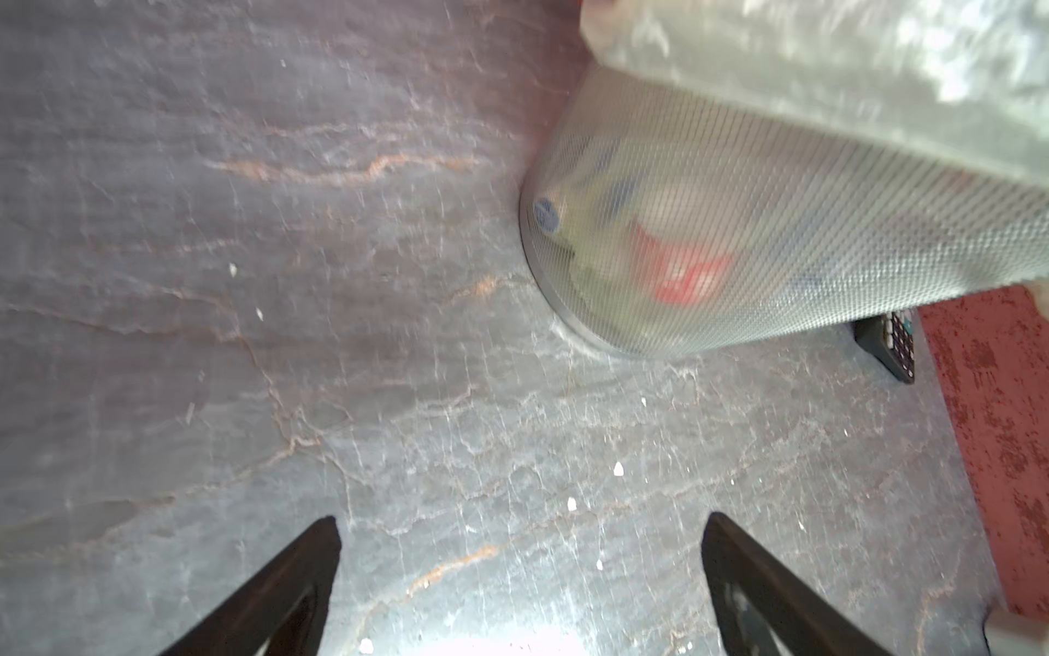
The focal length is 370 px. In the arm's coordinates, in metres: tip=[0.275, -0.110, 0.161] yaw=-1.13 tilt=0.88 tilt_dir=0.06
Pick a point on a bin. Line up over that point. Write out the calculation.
Bin: at (795, 227)
Where the gripper would land: (420, 490)
Gap right in the image ~ 0.118 m
Gap up in the image ~ 0.103 m
Image right, in the arm's axes = (cos(yaw), sin(yaw)) = (cos(-1.13), sin(-1.13)) = (0.427, -0.904)
Image up, in the arm's axes = (-sin(yaw), cos(yaw)) = (0.904, 0.427)
Move = gap right * image right + gap up * image up = 0.118 * (0.427, -0.904) + 0.103 * (0.904, 0.427) = (0.143, -0.063) m
New position = tip + move = (0.275, -0.110) + (0.143, -0.063) = (0.418, -0.173) m
Distance to move = sqrt(0.143**2 + (-0.063)**2) = 0.156 m
Already lined up (within 0.02 m)? 0.156 >= 0.02, so no
